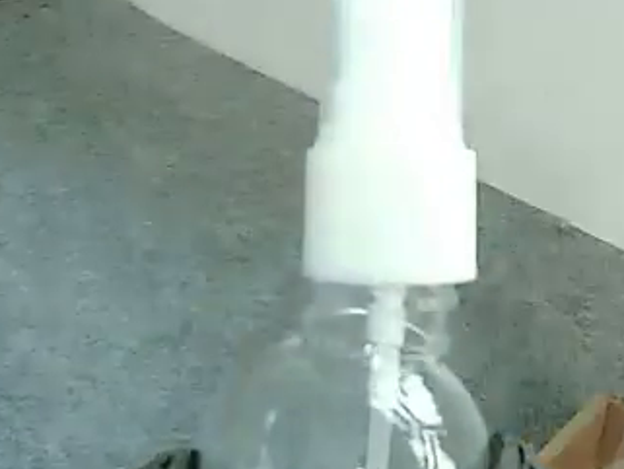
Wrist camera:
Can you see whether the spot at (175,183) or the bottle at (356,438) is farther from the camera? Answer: the spot at (175,183)
